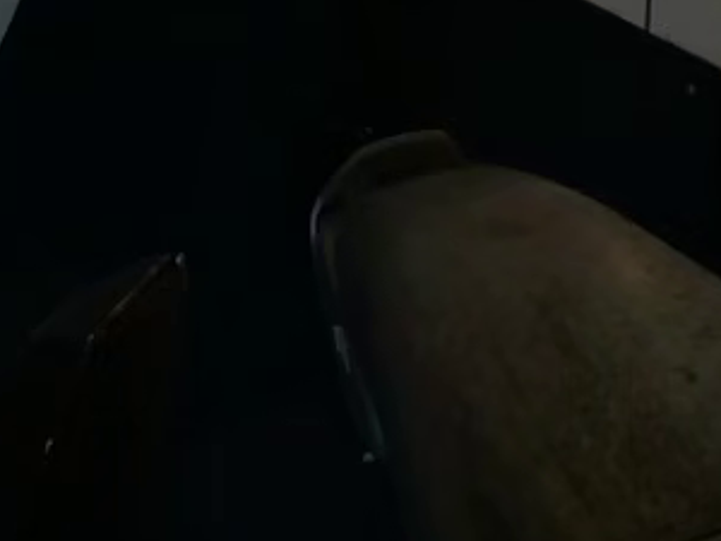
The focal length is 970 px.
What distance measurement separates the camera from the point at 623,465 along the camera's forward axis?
0.389 feet

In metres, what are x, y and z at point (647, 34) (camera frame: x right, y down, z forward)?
(0.195, -0.159, 0.632)

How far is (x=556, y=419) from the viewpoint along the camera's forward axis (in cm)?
12.7

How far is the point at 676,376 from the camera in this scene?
0.12 m

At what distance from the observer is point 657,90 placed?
0.64 meters

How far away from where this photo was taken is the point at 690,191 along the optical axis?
651 mm

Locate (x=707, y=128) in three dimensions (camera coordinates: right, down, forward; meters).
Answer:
(0.240, -0.097, 0.647)

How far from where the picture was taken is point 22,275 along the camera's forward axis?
24.56 inches

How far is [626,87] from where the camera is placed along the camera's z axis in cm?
63.9

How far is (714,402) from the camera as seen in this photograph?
12.0cm

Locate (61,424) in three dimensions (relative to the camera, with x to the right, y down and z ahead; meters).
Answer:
(-0.024, 0.012, 0.079)

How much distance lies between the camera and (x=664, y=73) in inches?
25.14
